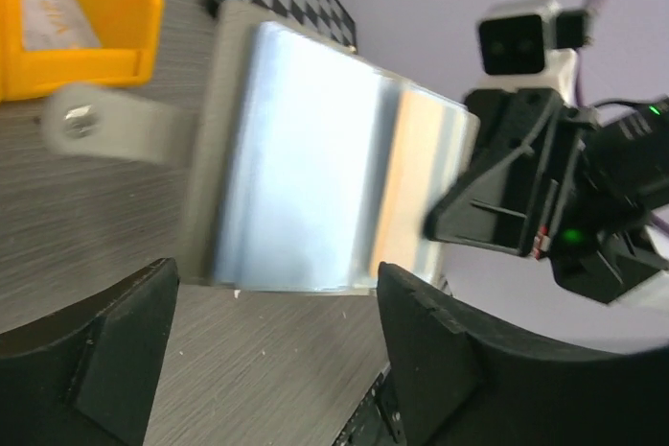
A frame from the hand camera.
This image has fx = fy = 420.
Question: Swiping the tan card at x=408, y=178 away from the gripper: left or right, from the camera's view? Format: JSON
Answer: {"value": "right"}

Question: Panning a tight window horizontally from the pale blue card at x=298, y=178 toward the tan card at x=408, y=178: is that a pan to the left or right? Format: JSON
Answer: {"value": "right"}

